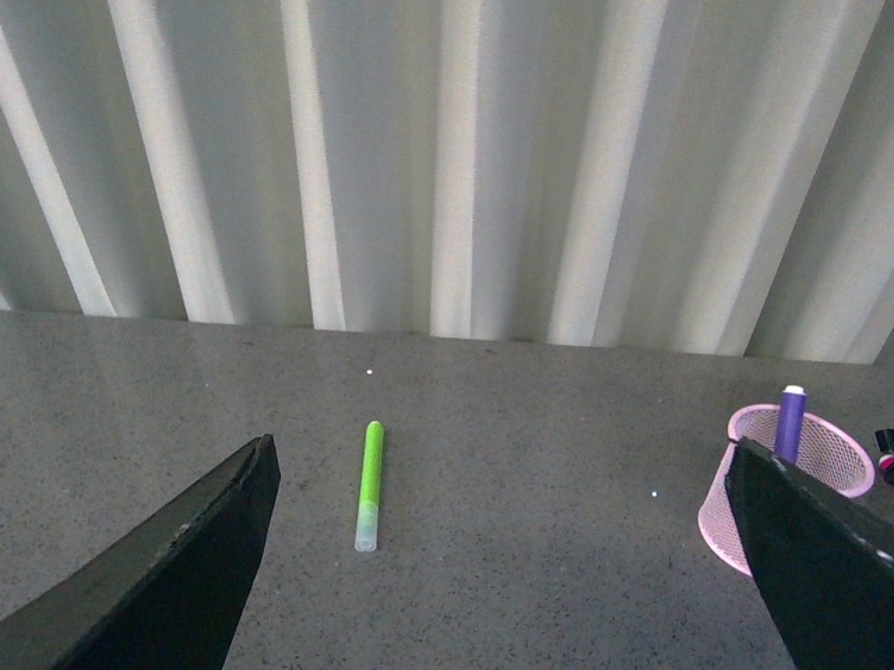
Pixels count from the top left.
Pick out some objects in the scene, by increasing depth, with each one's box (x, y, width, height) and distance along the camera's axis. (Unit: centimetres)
- purple marker: [774, 385, 32, 78], 40.4 cm
- pink mesh basket: [698, 405, 176, 171], 40.9 cm
- green marker: [355, 422, 29, 129], 41.6 cm

